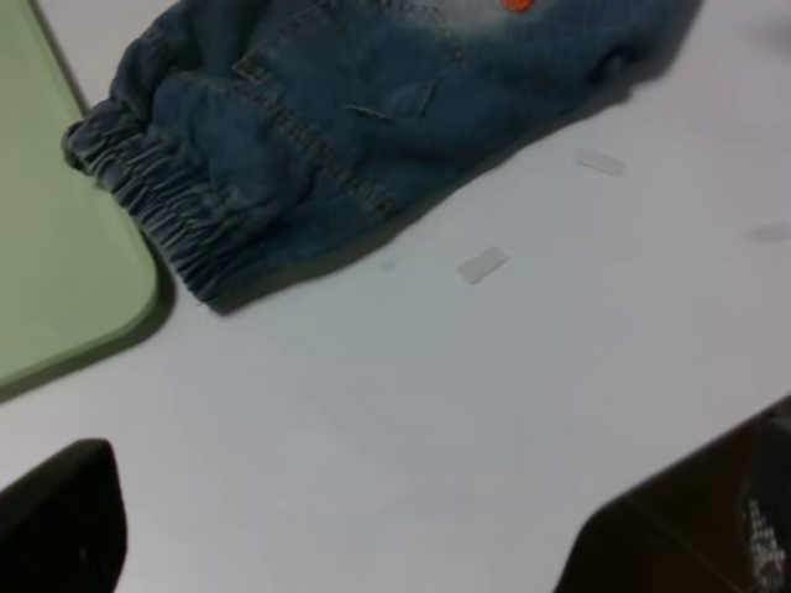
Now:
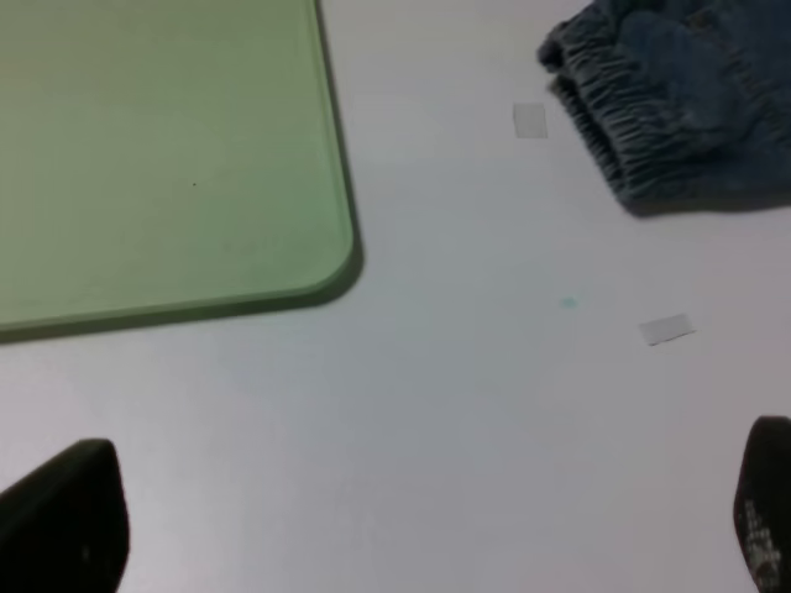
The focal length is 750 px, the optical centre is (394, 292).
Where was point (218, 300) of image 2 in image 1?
[28, 374]
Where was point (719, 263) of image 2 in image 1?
[512, 191]
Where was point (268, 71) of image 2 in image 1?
[18, 120]
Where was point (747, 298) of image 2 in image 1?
[544, 215]
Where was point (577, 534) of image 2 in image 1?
[453, 481]
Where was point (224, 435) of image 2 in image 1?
hidden
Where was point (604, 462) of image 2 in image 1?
[460, 406]
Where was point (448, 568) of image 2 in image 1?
[341, 558]
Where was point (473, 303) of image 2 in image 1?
[298, 295]
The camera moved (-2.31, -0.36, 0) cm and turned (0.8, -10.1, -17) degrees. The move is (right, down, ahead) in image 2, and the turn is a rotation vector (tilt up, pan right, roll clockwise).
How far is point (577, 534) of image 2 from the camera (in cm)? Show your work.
Same point in image 1: (453, 481)
Lens distortion: small
Without the rotation = (453, 481) rotated by (-0.8, 10.1, 17) degrees = (526, 526)
Parallax in x = 526 - 577 = -51 px
Pixels from centre = 526 - 394 = 132 px
Depth = (focal length × move right - pixels from centre × move ahead) / parallax = (750 × (-2.31) - 132 × 0) / (-51) = (-1732.5 - 0) / (-51) = -1732.5 / (-51) = 34.0 cm
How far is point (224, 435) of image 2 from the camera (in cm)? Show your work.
Same point in image 1: hidden, so can't triangulate
Depth ≈ 36.4 cm
